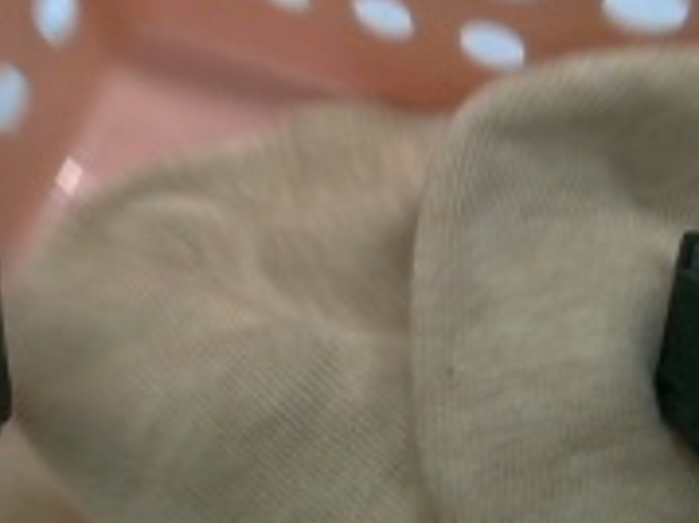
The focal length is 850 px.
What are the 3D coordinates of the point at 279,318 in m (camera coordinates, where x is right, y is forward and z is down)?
(-0.009, 0.103, 0.007)

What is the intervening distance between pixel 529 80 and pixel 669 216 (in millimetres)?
19

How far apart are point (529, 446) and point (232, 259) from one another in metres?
0.04

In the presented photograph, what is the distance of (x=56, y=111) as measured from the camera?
0.12 metres

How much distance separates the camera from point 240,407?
0.320ft

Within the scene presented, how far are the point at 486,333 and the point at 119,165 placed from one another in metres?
0.07

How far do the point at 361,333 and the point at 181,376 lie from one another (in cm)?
2.2

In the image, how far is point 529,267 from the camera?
0.307ft

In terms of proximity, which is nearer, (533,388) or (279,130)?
(533,388)

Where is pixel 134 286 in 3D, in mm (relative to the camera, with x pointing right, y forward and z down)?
(-28, 108, 3)

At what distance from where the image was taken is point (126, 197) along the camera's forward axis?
0.382 ft

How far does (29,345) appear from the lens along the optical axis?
9.5 centimetres

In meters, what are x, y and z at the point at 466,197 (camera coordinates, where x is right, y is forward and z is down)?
(0.011, 0.086, -0.006)

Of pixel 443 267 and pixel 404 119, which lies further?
pixel 404 119

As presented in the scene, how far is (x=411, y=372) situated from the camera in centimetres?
9.1

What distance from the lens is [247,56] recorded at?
0.427 ft

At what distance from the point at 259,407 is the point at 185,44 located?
6.3 cm

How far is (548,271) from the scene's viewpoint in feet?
0.31

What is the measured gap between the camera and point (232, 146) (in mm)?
121

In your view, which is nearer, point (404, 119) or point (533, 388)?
point (533, 388)
